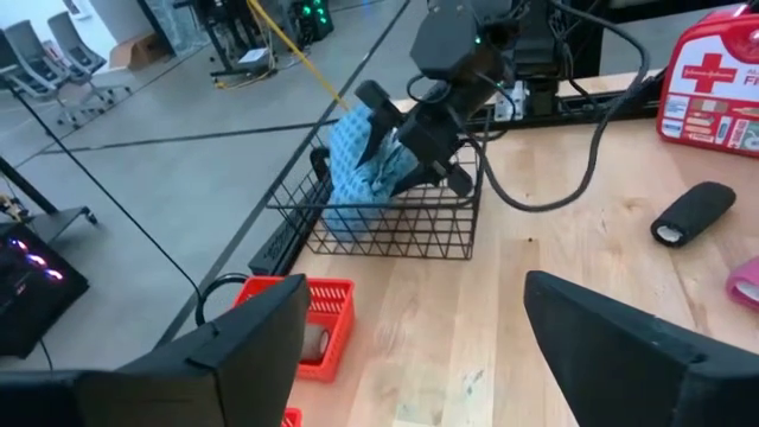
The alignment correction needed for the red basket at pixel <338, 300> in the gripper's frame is 6.4 centimeters to the left and 19.7 centimeters down.
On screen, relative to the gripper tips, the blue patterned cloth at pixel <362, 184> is higher.
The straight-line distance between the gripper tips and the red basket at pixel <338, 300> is 36.8 centimeters.
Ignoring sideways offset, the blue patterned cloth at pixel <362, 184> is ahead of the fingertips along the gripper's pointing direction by 38.8 centimeters.
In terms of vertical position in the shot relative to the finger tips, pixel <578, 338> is further down.
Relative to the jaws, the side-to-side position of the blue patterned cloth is 3.8 centimeters to the left.
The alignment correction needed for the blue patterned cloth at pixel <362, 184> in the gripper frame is 3.8 centimeters to the left and 7.5 centimeters down.
